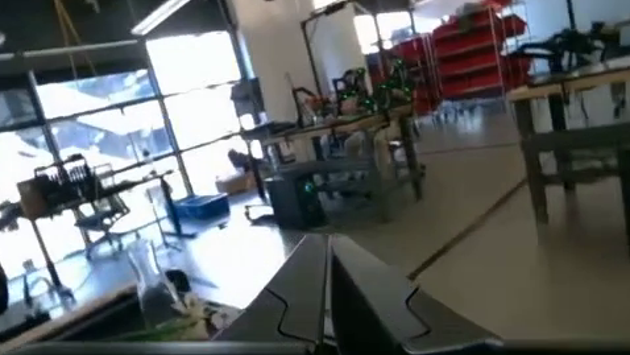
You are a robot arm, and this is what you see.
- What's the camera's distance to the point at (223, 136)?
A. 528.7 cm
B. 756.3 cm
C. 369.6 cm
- A
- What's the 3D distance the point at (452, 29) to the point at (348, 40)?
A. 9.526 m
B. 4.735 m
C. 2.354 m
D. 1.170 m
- D
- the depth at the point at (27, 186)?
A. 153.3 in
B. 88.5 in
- A
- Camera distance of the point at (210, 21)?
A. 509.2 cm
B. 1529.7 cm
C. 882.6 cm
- A
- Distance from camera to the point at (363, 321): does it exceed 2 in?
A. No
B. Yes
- B
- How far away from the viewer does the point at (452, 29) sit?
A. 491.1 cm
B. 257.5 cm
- A
